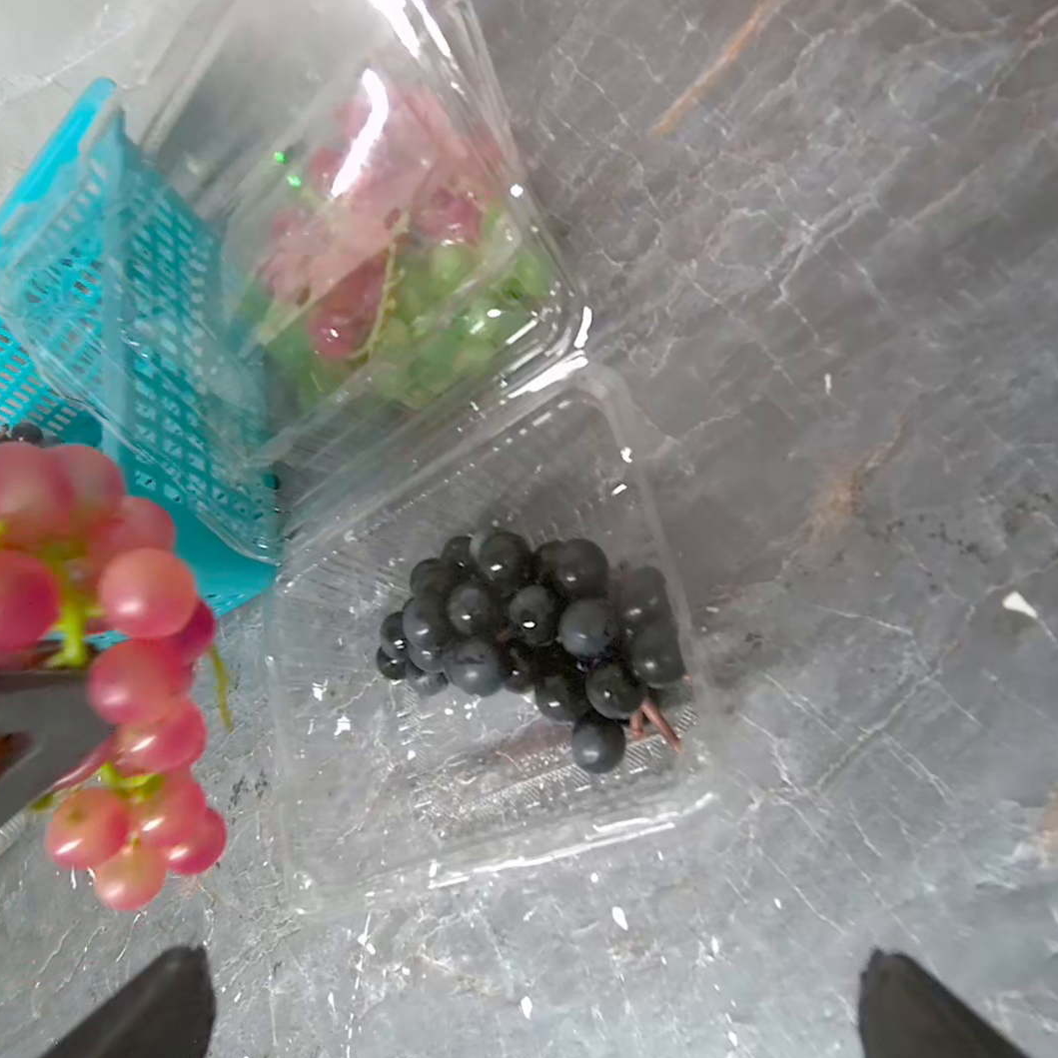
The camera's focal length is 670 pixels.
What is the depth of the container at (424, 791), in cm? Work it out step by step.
Real size ~ 17.0 cm
Edges: (412, 475), (517, 865)
Size in pixels = sqrt((517 - 412)**2 + (865 - 475)**2) = 404 px
Depth = focal length * real size / size in pixels = 670 * 17.0 / 404 = 28.2 cm
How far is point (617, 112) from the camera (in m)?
0.290
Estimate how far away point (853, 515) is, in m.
0.214
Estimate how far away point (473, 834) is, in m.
0.272
